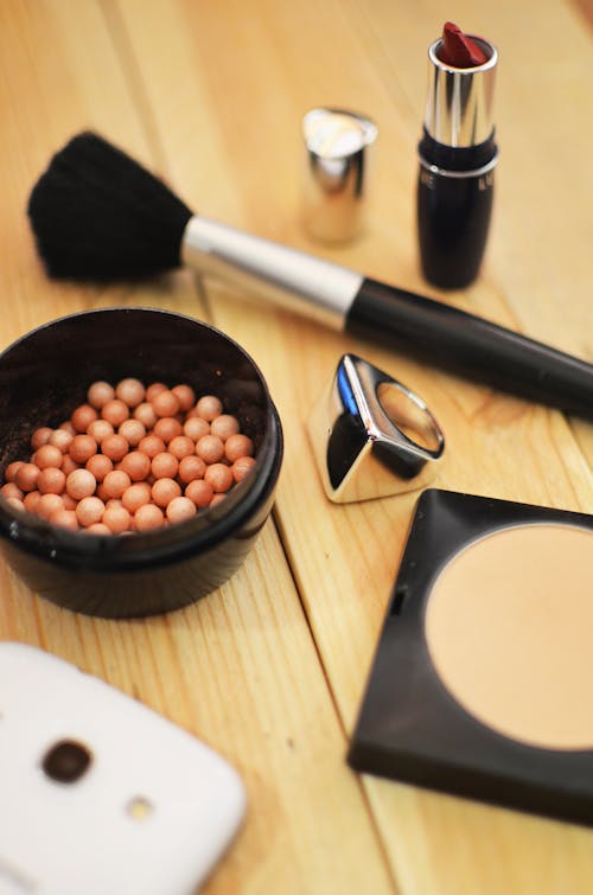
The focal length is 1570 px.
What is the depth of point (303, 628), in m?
0.334
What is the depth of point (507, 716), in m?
0.311
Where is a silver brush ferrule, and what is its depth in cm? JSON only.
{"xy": [272, 270], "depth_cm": 38.1}
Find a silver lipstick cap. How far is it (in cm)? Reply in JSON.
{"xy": [336, 172], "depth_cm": 38.9}
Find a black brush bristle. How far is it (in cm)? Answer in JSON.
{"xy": [104, 215], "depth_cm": 37.8}
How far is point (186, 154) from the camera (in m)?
0.428
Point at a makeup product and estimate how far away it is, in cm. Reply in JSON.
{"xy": [456, 158], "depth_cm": 36.5}
